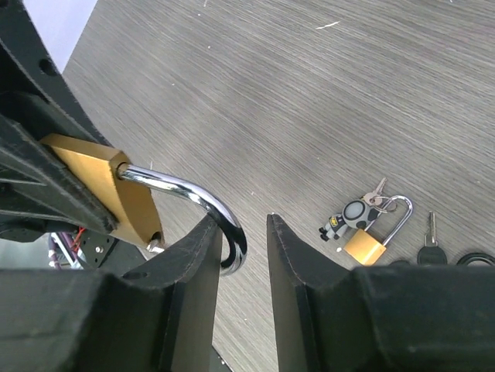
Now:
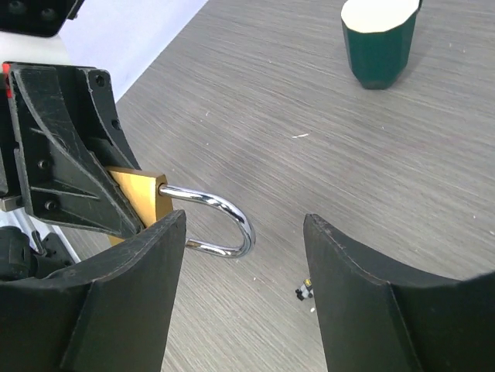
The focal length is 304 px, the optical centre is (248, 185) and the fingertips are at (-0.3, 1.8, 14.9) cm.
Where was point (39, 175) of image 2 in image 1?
out of view
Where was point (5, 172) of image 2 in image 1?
out of view
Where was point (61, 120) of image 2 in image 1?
out of view
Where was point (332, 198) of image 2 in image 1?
[367, 114]
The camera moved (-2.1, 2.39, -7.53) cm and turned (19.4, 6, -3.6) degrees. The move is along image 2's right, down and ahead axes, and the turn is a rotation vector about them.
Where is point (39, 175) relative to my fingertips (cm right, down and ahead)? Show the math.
Match in image 1: out of view, so can't triangulate
Estimated depth ≈ 19.7 cm
Right of the camera ≈ -13.8 cm
Down from the camera ≈ -0.7 cm
Offset = (right, down, depth) − fingertips = (-13.8, -0.7, 19.7) − (-0.3, 1.8, 14.9) = (-13.5, -2.5, 4.8) cm
Would closing now pinch that exact spot? no
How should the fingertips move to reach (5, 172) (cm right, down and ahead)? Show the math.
Match in image 1: out of view, so can't triangulate
Estimated depth ≈ 19.4 cm
Right of the camera ≈ -15.8 cm
Down from the camera ≈ -0.9 cm
Offset = (right, down, depth) − fingertips = (-15.8, -0.9, 19.4) − (-0.3, 1.8, 14.9) = (-15.5, -2.7, 4.5) cm
Would closing now pinch that exact spot? no
